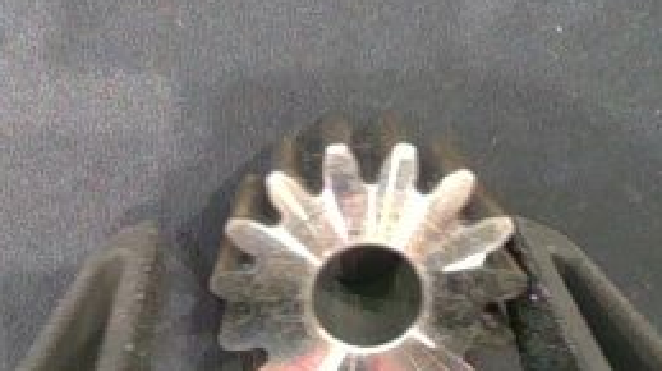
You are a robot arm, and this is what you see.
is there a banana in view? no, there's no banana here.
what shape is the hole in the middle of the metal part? it's round.
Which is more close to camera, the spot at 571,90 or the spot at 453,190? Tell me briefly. The spot at 453,190 is closer to the camera.
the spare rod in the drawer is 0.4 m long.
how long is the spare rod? 0.4 m
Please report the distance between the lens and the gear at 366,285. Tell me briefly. I'd estimate 4.6 in.
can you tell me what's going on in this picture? a shiny metal gear with a round hole through its middle sits near the bottom of the view, between two dark gripper fingers. the surface behind it is plain and dark grey, and the picture is a bit grainy.
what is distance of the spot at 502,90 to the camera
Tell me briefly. Around 5.1 in.
